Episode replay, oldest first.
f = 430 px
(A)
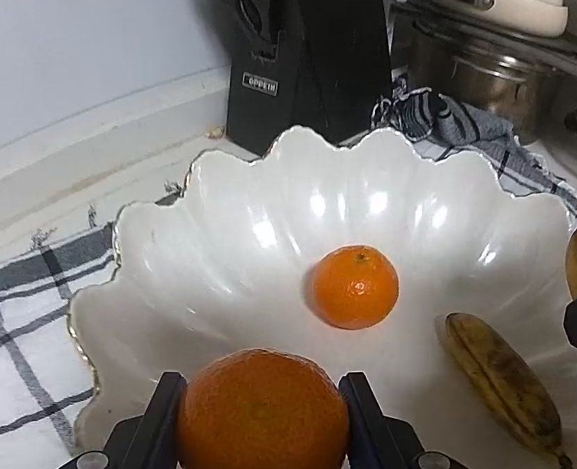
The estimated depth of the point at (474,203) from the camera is 10.6 in.
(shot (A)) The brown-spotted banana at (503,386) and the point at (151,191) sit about 11.7 in from each other.
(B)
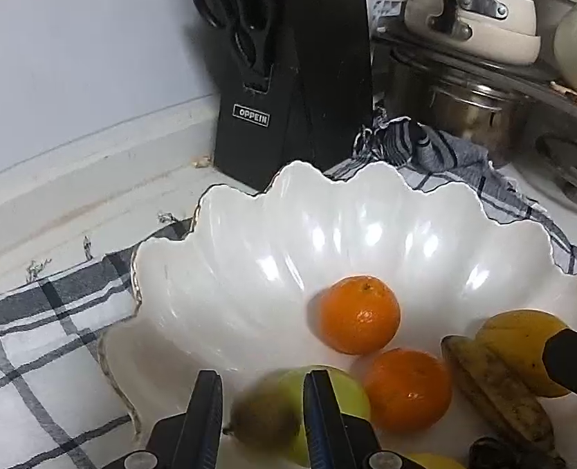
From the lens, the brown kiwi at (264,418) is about 7.0 in away.
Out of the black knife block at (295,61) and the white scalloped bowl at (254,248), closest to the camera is the white scalloped bowl.
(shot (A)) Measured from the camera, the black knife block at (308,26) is 11.9 in away.
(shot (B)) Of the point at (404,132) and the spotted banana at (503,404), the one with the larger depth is the point at (404,132).
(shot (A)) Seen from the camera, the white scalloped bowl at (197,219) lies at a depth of 9.4 in.
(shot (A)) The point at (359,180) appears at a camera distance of 11.0 in.
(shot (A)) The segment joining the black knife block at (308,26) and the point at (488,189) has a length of 7.0 in.
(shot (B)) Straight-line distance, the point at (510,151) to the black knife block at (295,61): 12.8 in.
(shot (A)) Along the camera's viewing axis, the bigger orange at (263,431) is 3.4 in out.
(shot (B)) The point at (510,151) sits 19.2 in from the camera.
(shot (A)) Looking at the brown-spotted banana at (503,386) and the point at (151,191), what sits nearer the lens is the brown-spotted banana at (503,386).
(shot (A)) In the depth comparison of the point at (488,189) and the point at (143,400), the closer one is the point at (143,400).
